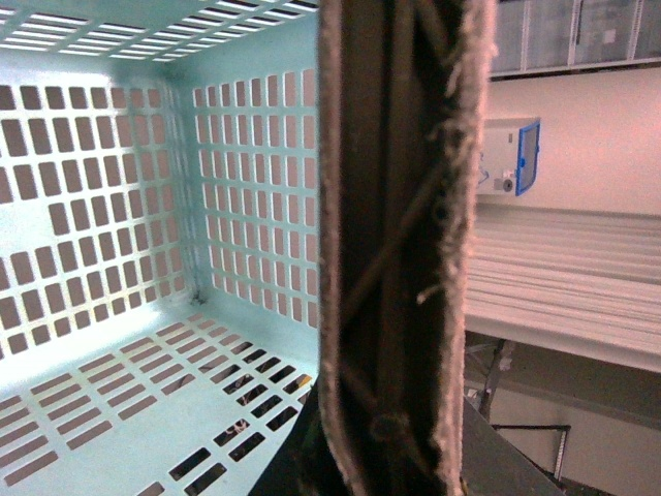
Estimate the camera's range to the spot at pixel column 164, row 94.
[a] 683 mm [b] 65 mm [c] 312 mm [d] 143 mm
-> [c] 312 mm
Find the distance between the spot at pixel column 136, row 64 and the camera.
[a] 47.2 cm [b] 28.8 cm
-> [b] 28.8 cm
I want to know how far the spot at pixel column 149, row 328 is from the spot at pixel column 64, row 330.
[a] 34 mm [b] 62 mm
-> [b] 62 mm
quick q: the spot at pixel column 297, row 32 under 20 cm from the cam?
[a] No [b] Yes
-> [a] No
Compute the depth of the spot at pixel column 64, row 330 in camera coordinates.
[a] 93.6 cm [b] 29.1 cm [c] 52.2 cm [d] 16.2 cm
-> [b] 29.1 cm
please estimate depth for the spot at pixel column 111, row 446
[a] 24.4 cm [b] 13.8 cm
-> [a] 24.4 cm
